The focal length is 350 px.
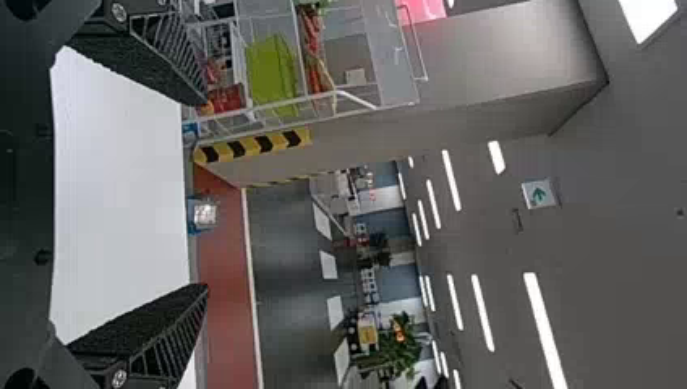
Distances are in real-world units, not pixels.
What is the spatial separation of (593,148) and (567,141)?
305 millimetres

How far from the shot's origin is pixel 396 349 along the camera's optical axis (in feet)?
27.525

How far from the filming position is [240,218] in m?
3.206

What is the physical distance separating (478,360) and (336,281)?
130.20 inches

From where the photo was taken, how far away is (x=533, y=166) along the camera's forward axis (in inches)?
132.86

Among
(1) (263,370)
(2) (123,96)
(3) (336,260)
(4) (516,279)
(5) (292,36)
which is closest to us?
(2) (123,96)

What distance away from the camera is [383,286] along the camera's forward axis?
9.220 m

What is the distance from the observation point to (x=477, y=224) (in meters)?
5.562

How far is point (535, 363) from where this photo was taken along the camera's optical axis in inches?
165.23

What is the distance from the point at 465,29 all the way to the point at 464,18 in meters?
0.092

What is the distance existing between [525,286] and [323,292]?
135.72 inches

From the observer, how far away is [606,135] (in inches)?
90.10

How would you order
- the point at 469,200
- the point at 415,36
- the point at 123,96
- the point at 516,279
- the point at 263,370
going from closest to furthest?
the point at 123,96, the point at 415,36, the point at 263,370, the point at 516,279, the point at 469,200

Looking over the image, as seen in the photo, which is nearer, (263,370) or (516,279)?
(263,370)

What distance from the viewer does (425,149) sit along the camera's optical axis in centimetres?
288.3

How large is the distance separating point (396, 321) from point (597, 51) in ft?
25.559

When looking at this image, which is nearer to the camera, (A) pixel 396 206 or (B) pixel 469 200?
(B) pixel 469 200

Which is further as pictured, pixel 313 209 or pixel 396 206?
pixel 396 206

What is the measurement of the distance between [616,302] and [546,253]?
94.2cm

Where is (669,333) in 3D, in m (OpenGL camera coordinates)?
(1.911, -0.834, -2.082)

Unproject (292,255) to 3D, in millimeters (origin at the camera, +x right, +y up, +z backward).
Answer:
(-755, -834, -4715)

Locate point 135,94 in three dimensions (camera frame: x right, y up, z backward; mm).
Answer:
(-316, 145, -517)

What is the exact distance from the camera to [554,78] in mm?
2210
